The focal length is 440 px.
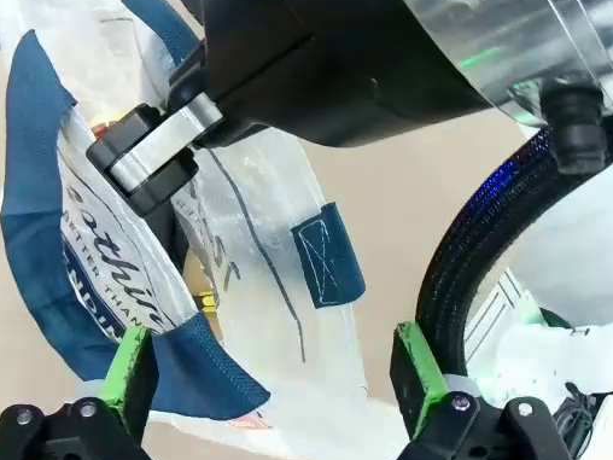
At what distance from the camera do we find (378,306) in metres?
0.484

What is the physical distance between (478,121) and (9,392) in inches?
26.97

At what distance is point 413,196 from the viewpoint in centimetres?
53.1

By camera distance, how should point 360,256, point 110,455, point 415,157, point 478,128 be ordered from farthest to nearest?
point 478,128 → point 415,157 → point 360,256 → point 110,455

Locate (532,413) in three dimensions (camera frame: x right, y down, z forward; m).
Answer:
(0.056, 0.044, 0.090)

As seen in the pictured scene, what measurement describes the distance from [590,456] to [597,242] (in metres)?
0.638

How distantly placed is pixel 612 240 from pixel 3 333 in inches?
55.83

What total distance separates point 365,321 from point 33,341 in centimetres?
34.3

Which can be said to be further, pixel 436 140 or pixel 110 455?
pixel 436 140

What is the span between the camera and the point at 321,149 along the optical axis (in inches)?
19.18

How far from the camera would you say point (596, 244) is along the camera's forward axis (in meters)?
1.138

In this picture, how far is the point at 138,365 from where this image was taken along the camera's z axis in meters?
0.115

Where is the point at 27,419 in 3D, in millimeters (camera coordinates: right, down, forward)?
(-66, 45, 82)

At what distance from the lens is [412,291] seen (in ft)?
1.662

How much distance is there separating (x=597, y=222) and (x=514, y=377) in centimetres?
68.7

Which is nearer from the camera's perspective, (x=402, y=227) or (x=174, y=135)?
(x=174, y=135)

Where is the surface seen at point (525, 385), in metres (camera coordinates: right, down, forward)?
(0.396, 0.278, 0.687)

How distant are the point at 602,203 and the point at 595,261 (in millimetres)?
222

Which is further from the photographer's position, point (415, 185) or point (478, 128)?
point (478, 128)

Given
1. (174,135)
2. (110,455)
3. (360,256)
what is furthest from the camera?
(360,256)

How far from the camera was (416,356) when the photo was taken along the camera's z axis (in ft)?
0.388

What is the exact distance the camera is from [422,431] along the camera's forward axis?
0.090m

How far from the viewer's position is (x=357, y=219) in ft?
1.613
